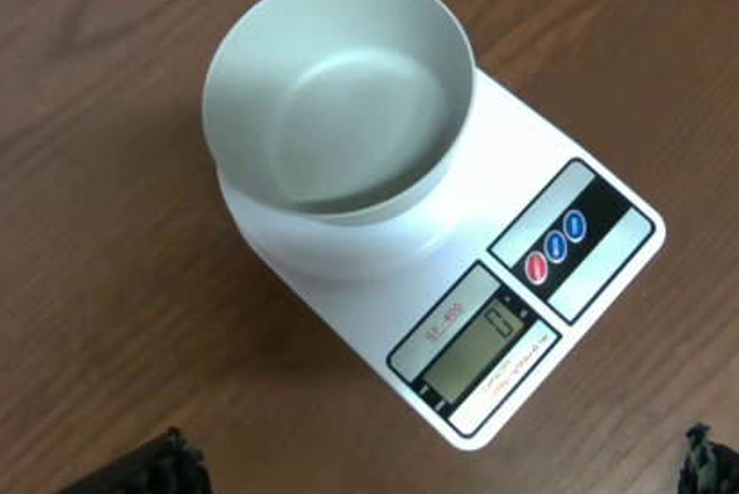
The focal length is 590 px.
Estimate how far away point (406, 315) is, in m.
0.283
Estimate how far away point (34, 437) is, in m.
0.306
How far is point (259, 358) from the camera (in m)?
0.306
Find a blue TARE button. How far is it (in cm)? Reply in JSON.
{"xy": [574, 220], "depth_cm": 29.1}
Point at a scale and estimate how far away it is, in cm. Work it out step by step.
Pixel: (463, 288)
Opposite edges: (336, 329), (531, 112)
Apparent size = sqrt((531 - 336)**2 + (329 - 112)**2) = 292 px
True size ~ 15.0 cm
Depth = focal length * true size / apparent size = 590 * 15.0 / 292 = 30.3 cm
